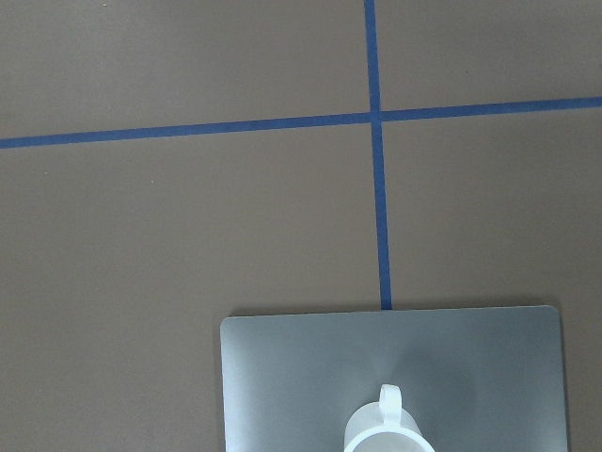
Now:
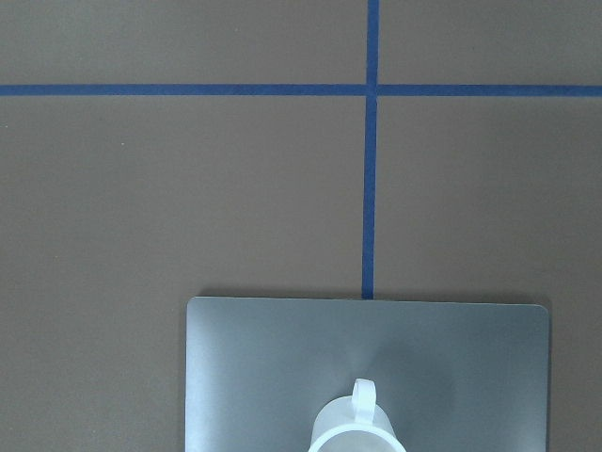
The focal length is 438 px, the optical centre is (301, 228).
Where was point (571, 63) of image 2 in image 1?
[559, 79]
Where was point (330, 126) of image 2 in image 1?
[341, 152]
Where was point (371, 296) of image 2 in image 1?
[389, 306]
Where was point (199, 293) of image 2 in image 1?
[231, 314]
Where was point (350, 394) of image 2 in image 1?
[377, 399]
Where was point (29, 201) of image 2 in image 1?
[70, 240]
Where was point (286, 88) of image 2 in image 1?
[298, 121]
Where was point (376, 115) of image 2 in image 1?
[382, 139]
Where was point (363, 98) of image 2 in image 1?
[368, 125]
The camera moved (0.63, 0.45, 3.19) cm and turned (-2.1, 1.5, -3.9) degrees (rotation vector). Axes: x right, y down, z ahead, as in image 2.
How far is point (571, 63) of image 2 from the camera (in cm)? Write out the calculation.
Same point in image 1: (559, 79)
Lens distortion: small
With the camera's turn undone = (559, 79) rotated by (2.1, -1.5, 3.9) degrees = (557, 81)
Shift in y = 81 - 63 = 18 px
Pixels from centre = 81 - 228 = -147 px
Depth = (focal length * move down - pixels from centre * move ahead) / shift = (438 * 0.45 - (-147) * 3.19) / 18 = (197.1 - (-468.93)) / 18 = 666.03 / 18 = 37.0 cm
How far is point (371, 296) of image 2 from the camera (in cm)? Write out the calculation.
Same point in image 1: (389, 306)
Lens distortion: small
With the camera's turn undone = (389, 306) rotated by (2.1, -1.5, 3.9) degrees = (372, 295)
Shift in x = 372 - 371 = 1 px, too small to triangulate
Estimated depth: about 37.9 cm
